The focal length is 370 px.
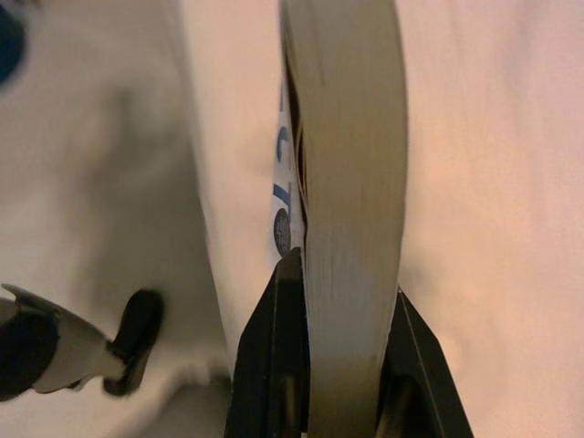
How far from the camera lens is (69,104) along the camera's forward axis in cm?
88.2

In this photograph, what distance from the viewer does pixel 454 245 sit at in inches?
8.74

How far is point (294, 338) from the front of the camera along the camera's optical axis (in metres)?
0.067

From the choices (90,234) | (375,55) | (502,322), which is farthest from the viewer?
(90,234)

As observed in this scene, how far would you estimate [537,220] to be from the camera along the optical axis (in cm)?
22.3

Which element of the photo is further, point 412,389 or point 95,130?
point 95,130

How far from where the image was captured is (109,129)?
0.847 metres

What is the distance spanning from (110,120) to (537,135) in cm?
85.3

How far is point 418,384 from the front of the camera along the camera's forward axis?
0.062 m

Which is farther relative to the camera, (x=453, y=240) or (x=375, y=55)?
(x=453, y=240)

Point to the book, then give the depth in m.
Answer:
(352, 182), 0.059 m

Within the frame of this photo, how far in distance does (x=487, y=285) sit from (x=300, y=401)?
188 millimetres

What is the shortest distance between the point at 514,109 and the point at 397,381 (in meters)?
0.248

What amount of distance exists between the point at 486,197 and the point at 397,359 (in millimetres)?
198

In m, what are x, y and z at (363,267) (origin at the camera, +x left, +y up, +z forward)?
(-0.012, -0.009, 0.060)

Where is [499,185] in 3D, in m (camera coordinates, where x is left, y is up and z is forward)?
(-0.132, 0.017, 0.232)

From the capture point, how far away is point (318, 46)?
2.33 inches

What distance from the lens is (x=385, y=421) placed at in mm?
68
